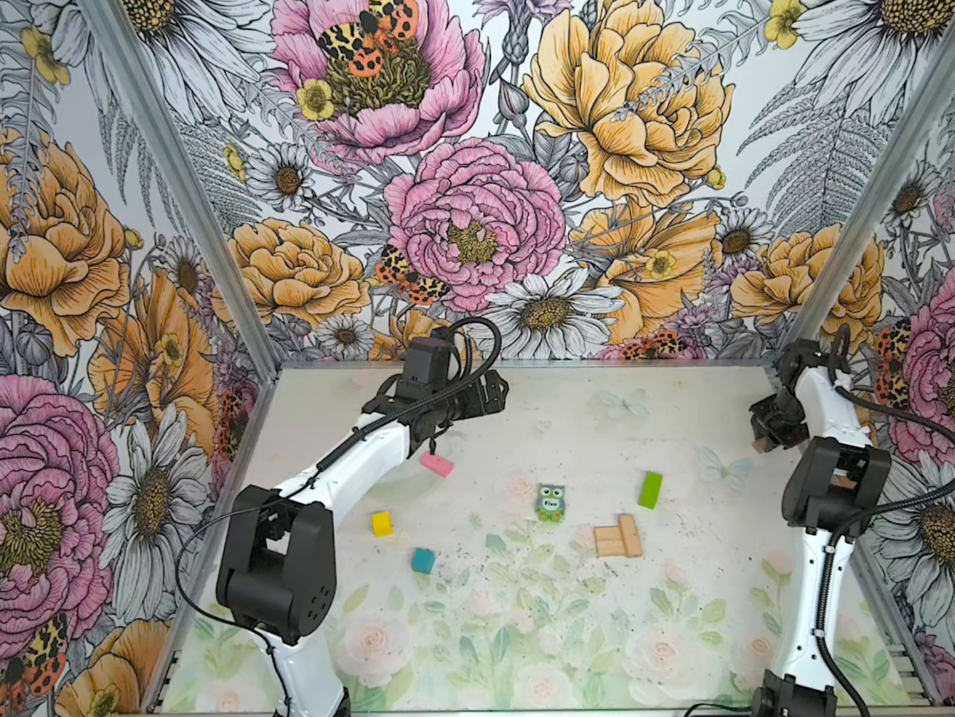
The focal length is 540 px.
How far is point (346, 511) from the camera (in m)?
0.559
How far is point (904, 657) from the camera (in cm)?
85.6
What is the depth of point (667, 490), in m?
1.029
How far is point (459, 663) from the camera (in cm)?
82.7
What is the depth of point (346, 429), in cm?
113.4
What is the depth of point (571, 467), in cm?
106.5
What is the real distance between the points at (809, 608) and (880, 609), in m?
0.335
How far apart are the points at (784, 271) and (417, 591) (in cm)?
94.2
